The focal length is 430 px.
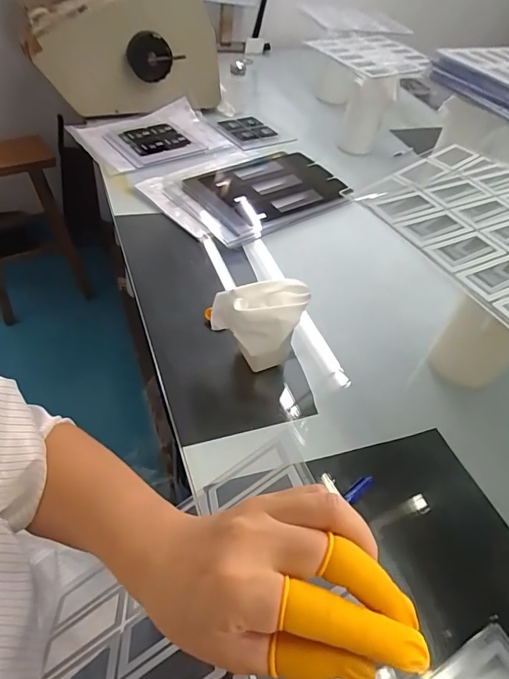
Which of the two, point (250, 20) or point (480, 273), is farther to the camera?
point (250, 20)

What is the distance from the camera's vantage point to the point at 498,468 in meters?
0.795

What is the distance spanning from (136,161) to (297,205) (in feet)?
1.288

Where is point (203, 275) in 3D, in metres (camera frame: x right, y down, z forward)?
(-0.110, -0.137, 0.922)

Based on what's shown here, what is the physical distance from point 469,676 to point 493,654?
0.106 feet

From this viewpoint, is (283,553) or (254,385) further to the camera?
(254,385)

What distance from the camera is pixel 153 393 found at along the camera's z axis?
1300 mm

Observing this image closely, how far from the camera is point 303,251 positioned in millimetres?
965

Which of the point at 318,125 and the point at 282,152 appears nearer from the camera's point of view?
the point at 282,152

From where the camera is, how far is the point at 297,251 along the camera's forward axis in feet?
3.165

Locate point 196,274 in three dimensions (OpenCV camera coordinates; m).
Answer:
(-0.125, -0.140, 0.926)

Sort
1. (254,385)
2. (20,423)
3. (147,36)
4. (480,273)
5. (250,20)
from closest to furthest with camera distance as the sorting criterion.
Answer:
(20,423) → (480,273) → (254,385) → (147,36) → (250,20)

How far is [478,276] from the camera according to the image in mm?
410

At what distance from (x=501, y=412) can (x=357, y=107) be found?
32.26 inches

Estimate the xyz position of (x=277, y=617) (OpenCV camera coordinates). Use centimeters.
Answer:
(1.0, 11.5, 17.9)

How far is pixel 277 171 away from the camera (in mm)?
981

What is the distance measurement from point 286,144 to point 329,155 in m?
0.178

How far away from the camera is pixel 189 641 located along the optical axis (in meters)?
0.203

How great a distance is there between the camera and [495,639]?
0.395 m

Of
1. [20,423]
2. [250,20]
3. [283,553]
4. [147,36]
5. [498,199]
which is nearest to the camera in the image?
[283,553]

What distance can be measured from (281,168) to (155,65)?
42.8cm

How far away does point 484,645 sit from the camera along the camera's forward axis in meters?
0.391

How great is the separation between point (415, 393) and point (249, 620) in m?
0.714
